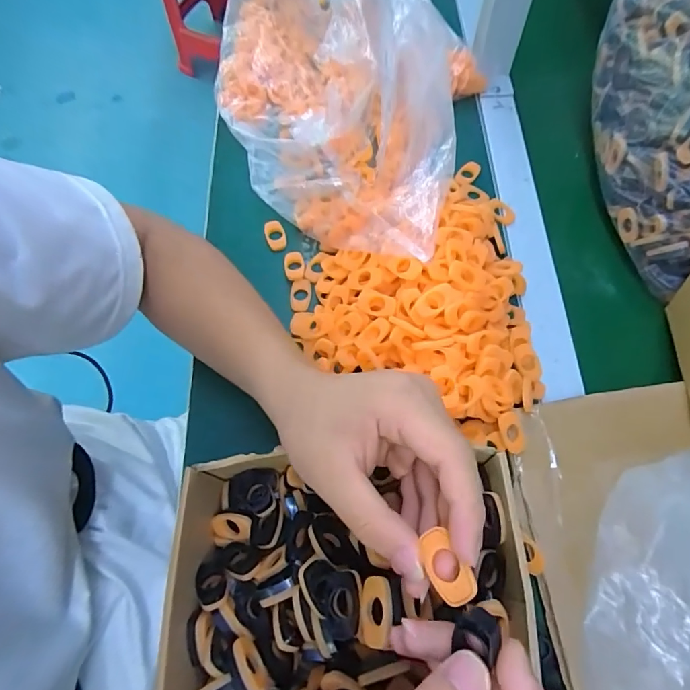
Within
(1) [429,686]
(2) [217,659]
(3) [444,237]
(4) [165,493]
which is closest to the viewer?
(1) [429,686]

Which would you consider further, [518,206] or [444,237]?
[518,206]

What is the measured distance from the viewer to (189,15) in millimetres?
1885

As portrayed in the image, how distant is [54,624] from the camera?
314 mm

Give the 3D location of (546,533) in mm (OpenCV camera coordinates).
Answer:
(155, 145, 321)

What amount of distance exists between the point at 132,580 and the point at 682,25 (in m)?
0.667

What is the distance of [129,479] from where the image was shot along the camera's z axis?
17.20 inches

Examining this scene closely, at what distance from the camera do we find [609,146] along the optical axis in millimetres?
434

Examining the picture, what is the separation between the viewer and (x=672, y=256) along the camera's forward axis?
395 mm

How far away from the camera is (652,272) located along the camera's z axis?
0.411 metres

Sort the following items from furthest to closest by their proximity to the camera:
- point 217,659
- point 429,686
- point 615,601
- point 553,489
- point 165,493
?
point 165,493
point 553,489
point 217,659
point 615,601
point 429,686

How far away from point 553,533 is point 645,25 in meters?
0.445

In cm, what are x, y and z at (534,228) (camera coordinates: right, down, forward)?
(19.4, -11.7, 44.7)

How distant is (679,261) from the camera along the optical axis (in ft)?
1.289

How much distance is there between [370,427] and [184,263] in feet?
0.712

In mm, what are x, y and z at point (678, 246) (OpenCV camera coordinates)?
(304, -89, 391)

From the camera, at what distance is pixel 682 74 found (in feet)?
1.220

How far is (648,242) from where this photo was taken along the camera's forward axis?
0.406 metres

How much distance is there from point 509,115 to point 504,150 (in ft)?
0.177

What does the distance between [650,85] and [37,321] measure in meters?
0.512

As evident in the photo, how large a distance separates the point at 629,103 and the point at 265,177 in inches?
13.95

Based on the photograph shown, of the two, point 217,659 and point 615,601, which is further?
point 217,659

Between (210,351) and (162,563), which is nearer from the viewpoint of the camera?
(210,351)
